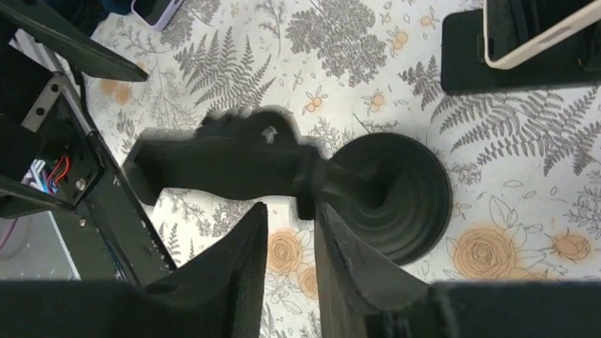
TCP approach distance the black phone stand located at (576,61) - 15.9 centimetres.
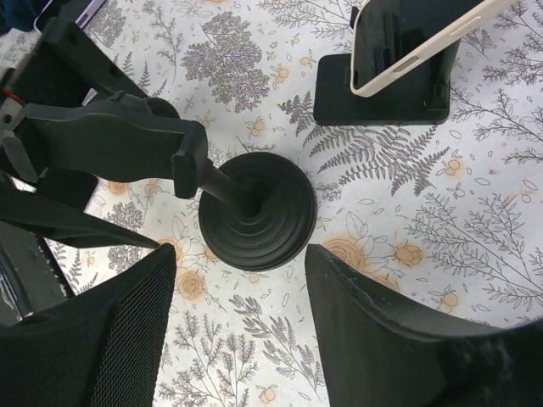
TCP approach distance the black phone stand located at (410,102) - 19.2 centimetres.
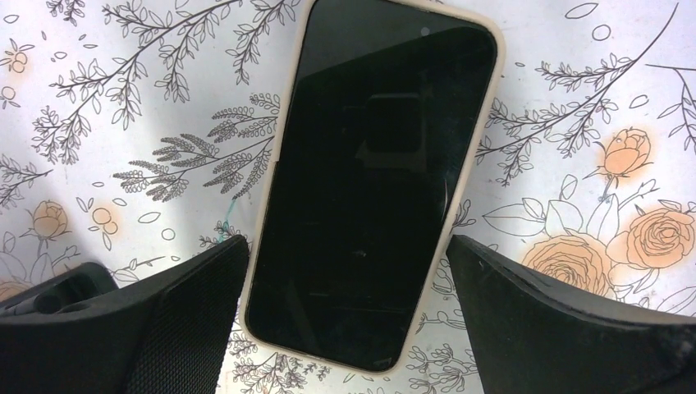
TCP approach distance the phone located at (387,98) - 2.8 centimetres.
